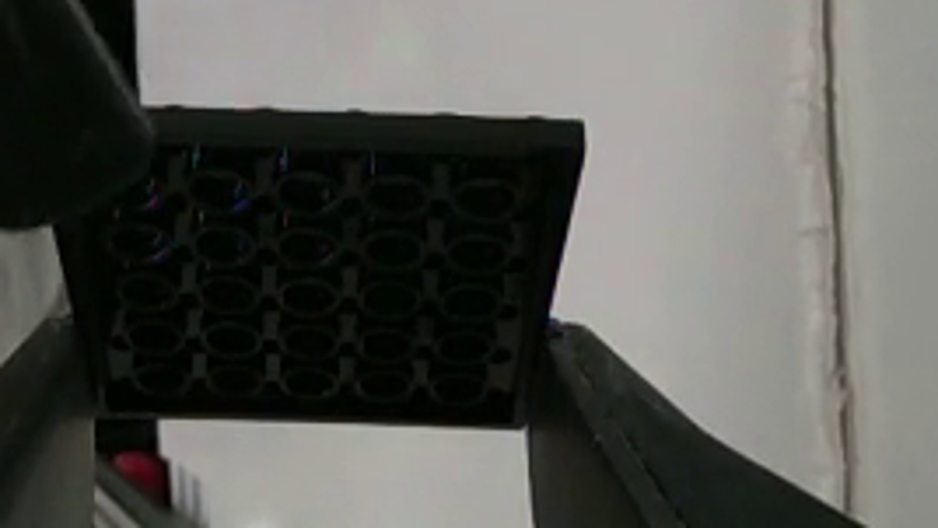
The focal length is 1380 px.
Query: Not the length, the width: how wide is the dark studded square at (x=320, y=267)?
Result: 48 millimetres
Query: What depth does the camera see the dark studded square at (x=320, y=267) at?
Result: 132 millimetres
